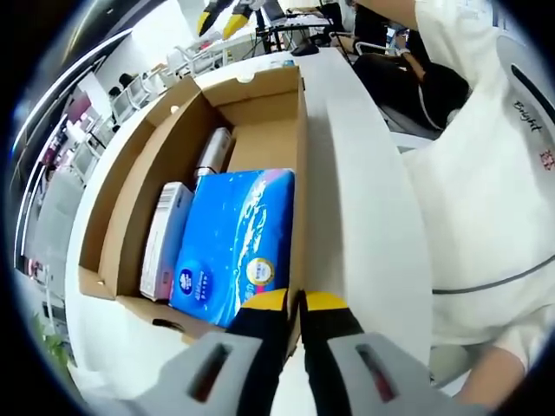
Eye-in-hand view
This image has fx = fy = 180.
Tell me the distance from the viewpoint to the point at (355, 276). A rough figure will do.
roughly 16 cm
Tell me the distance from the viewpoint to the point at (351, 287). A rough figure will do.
roughly 16 cm
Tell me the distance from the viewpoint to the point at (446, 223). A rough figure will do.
roughly 14 cm
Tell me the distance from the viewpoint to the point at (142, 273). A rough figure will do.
roughly 12 cm
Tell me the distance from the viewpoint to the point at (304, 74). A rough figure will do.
roughly 35 cm
